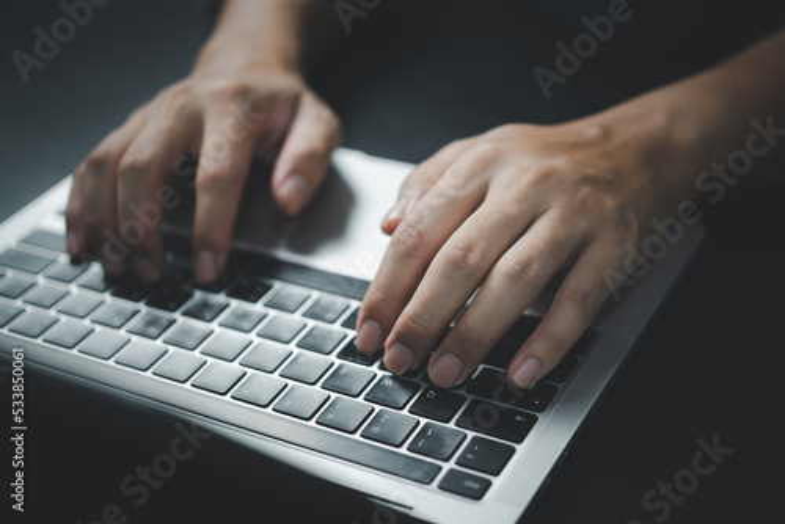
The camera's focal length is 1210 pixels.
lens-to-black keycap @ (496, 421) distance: 41.3 cm
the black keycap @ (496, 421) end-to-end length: 2.5 cm
